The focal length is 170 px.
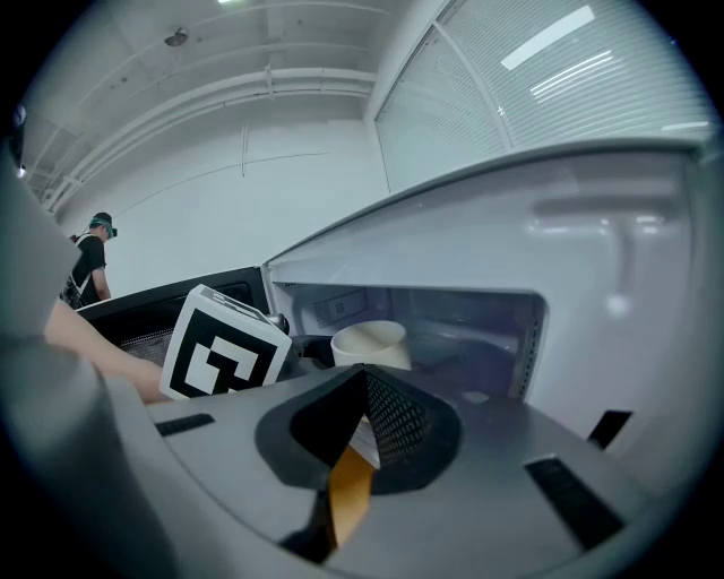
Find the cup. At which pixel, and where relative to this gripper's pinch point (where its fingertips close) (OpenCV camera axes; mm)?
[370, 342], offset (14, 15, 90)

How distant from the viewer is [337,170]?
5.359 ft

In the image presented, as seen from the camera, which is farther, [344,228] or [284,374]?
[284,374]

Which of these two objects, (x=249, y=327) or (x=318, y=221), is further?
(x=318, y=221)

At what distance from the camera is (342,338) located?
183 mm

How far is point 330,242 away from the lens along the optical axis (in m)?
0.091

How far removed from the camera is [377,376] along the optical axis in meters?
0.091

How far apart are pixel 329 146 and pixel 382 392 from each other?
7.360 ft

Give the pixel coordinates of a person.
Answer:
(88, 266)

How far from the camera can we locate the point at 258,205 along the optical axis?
1455 millimetres

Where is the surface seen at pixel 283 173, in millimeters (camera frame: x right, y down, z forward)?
(-841, -1160, 1496)

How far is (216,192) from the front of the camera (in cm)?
131.2

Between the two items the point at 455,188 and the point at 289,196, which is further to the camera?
the point at 289,196

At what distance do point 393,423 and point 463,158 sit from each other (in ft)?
3.587

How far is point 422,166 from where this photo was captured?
101.6cm

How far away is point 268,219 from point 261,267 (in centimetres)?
159.7

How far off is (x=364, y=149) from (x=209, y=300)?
2251mm

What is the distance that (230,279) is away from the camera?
213 mm

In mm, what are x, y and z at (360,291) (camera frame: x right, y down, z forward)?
(-10, 14, 404)
